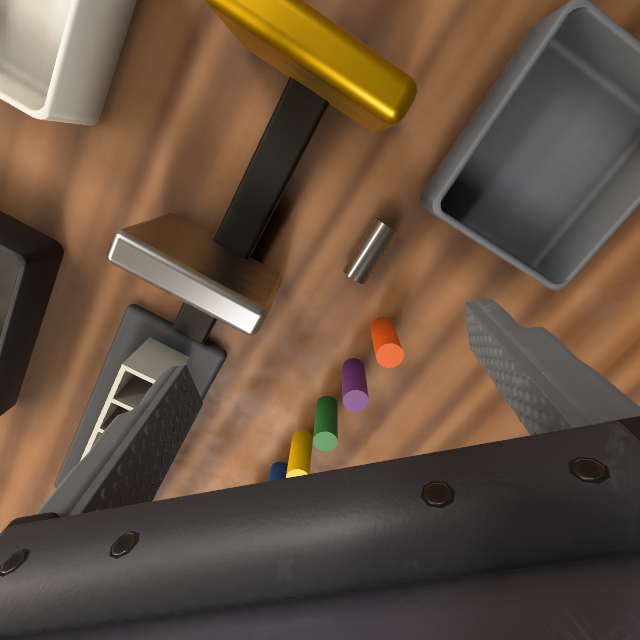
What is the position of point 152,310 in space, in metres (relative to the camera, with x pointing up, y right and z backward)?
(0.009, -0.155, -0.361)

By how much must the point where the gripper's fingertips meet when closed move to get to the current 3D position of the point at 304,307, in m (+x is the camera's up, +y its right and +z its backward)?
(0.026, -0.016, -0.198)

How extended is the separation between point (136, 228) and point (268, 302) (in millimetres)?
99

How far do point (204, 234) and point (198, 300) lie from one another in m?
0.083

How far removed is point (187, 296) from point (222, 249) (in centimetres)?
6.8

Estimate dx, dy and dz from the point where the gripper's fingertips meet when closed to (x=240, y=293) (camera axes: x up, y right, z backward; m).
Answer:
(0.032, -0.055, -0.105)

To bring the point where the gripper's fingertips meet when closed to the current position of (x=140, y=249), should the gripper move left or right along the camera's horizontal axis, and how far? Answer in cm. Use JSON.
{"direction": "left", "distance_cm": 11.5}

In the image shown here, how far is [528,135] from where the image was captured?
0.944 ft

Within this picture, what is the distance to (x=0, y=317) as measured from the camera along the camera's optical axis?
1.196 ft

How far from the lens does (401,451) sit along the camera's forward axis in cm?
41.3

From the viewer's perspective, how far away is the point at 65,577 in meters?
0.060

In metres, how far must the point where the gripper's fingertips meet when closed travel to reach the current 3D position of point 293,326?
0.208

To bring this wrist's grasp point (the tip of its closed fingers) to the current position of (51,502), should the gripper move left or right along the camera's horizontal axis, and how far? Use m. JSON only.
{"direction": "left", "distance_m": 0.070}

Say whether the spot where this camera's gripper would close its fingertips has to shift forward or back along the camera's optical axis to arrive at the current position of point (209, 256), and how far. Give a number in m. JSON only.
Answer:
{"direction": "forward", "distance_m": 0.129}

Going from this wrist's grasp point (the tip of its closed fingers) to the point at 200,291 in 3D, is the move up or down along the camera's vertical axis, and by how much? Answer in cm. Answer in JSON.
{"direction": "up", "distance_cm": 3.3}

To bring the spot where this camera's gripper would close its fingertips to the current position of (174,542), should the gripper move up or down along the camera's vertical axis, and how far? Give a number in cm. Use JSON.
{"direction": "down", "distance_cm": 2.0}

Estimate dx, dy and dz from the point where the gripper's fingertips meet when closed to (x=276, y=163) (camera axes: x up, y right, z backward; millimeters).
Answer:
(131, -34, -135)

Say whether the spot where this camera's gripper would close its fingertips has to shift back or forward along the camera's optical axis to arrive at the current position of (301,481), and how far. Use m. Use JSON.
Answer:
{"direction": "back", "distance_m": 0.090}

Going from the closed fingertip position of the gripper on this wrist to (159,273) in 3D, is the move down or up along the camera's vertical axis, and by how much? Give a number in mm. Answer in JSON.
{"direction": "up", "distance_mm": 44}

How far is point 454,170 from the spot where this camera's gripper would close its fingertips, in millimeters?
177
